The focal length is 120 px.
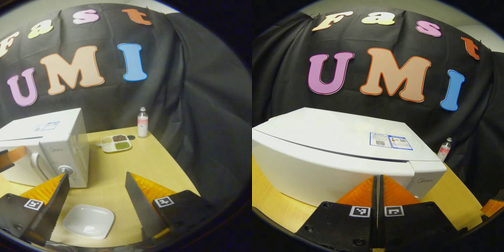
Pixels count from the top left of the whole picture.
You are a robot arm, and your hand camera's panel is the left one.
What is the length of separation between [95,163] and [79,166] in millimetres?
187

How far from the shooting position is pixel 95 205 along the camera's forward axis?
0.257m

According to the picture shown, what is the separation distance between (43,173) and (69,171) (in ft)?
0.253

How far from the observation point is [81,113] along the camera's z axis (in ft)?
1.461

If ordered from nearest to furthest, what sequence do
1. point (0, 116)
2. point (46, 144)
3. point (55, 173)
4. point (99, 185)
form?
point (46, 144)
point (55, 173)
point (99, 185)
point (0, 116)

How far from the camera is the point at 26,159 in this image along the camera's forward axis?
206mm

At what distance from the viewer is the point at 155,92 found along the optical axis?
0.698m

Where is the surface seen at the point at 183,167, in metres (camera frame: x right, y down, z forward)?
(0.550, 0.404, 0.858)

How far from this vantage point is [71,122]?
30.4cm

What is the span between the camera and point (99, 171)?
16.05 inches

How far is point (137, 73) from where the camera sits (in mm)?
624

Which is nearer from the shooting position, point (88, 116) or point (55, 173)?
point (55, 173)

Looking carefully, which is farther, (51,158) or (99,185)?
(99,185)

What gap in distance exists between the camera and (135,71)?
24.26 inches

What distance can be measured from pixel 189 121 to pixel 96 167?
738 mm

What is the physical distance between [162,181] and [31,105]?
87.1cm

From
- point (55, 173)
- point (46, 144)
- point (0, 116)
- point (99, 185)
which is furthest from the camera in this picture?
point (0, 116)

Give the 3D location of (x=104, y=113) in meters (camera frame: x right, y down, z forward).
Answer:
(-0.135, -0.089, 0.689)

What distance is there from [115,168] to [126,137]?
0.240m

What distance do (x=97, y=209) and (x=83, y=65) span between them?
2.485 feet

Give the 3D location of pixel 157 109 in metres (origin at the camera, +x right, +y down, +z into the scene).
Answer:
(0.228, -0.130, 0.762)

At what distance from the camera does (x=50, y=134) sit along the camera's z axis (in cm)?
23.2

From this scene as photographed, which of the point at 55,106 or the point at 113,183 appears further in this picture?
the point at 55,106
